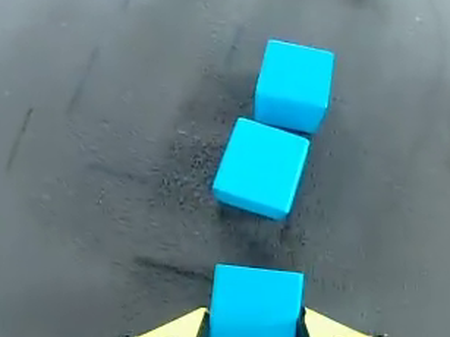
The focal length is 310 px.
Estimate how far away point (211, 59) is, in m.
0.157
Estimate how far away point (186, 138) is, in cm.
14.8
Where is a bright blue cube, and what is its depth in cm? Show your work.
Pixel: (258, 175)
Opposite edges: (223, 157), (298, 181)
Span in the image = √((298 - 223)² + (181 - 157)²) = 79 px
Physical span ≈ 3.0 cm
Depth = focal length · physical span / span in the image = 310 · 3.0 / 79 = 11.8 cm
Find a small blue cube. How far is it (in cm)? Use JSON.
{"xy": [255, 302], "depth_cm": 10.2}
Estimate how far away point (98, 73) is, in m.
0.155
